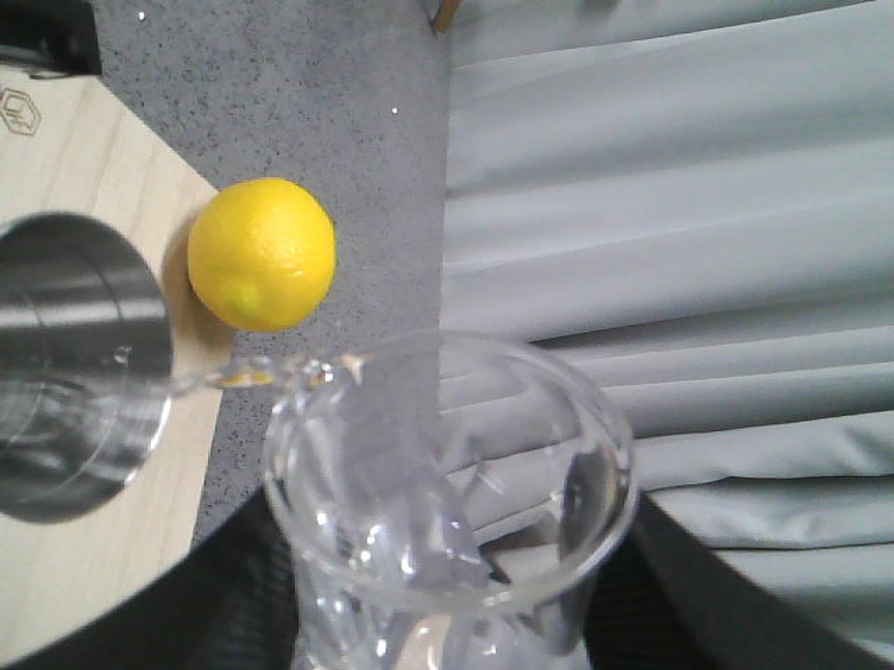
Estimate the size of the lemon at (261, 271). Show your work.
True span ≈ 7.0 cm
Edges: (261, 179), (261, 330)
Span in the image = 330 - 179 = 151 px
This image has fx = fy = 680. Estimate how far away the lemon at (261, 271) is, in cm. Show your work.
Depth = focal length × true span / span in the image = 680 × 7.0 / 151 = 31.5 cm
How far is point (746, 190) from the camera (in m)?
0.673
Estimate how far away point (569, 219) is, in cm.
71.9
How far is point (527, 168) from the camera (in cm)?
74.9
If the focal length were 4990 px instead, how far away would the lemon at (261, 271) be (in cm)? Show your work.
Depth = focal length × true span / span in the image = 4990 × 7.0 / 151 = 231.3 cm
